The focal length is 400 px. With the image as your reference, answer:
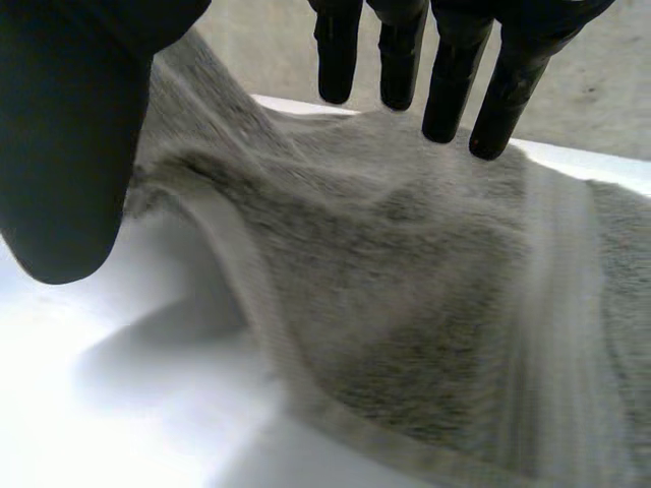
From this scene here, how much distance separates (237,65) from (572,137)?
0.608m

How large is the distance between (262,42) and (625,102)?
59.0 centimetres

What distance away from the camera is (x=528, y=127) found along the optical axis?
1.907 ft

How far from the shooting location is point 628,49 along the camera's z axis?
0.499 meters

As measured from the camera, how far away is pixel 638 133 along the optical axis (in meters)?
0.521

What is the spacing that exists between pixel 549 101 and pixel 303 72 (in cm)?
40.8

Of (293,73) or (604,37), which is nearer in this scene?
(604,37)

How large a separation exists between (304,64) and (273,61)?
0.233 feet

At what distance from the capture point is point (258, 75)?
780 mm

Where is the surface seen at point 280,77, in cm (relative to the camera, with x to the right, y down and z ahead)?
(-7.9, -30.9, 75.9)

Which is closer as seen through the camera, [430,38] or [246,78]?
[430,38]

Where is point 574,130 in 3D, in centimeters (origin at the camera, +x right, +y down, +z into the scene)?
(35.3, -15.4, 55.5)

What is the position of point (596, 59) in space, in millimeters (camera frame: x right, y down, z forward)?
(358, -237, 517)

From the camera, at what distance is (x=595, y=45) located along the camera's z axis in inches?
20.18

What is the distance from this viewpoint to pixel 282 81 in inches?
29.86

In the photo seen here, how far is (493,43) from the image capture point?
1.868 ft

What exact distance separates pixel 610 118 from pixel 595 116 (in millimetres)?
18

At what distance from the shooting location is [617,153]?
53.8 centimetres

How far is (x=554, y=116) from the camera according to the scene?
0.561m

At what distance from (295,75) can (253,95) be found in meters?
0.103
